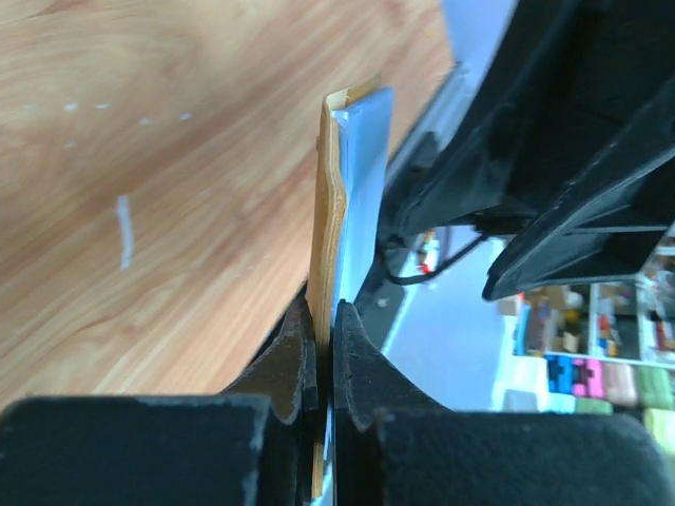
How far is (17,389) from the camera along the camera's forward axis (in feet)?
0.55

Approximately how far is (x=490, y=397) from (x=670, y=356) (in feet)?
12.96

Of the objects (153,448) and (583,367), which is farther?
(583,367)

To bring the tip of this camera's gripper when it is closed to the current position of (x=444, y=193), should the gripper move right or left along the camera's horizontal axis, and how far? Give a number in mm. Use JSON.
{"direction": "right", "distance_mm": 46}

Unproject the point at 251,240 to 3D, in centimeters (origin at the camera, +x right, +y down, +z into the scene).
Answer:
(-5.3, -0.7, 27.9)

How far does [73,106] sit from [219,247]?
0.10 metres

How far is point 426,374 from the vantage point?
0.53 metres

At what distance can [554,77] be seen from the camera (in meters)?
0.19

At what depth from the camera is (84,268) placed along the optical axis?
0.19 metres

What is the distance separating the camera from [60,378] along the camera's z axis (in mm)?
181

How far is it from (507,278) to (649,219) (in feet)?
0.22

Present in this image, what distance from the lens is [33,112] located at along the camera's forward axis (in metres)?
0.17

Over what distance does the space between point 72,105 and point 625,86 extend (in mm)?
220

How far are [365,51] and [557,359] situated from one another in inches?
161.82

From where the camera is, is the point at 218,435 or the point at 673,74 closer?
the point at 218,435

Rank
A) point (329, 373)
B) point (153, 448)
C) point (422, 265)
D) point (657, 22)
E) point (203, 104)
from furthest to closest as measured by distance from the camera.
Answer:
point (422, 265)
point (203, 104)
point (657, 22)
point (329, 373)
point (153, 448)

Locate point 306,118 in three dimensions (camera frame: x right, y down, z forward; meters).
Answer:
(-0.023, -0.097, 0.330)

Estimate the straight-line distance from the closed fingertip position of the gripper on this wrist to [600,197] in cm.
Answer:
9.9

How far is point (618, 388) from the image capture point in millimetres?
3633

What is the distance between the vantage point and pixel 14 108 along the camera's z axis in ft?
0.55

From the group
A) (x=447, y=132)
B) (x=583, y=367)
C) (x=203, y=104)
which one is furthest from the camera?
(x=583, y=367)

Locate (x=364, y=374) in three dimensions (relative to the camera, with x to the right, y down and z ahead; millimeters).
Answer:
(5, 23, 87)

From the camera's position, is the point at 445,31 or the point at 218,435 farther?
the point at 445,31

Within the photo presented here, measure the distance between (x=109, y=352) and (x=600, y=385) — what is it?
4291mm

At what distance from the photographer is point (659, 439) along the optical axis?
3.30m

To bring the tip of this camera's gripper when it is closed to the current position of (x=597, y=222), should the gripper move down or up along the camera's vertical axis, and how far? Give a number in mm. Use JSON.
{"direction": "up", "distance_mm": 30}

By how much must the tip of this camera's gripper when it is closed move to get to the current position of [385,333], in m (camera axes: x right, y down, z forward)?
(0.048, 0.056, 0.277)
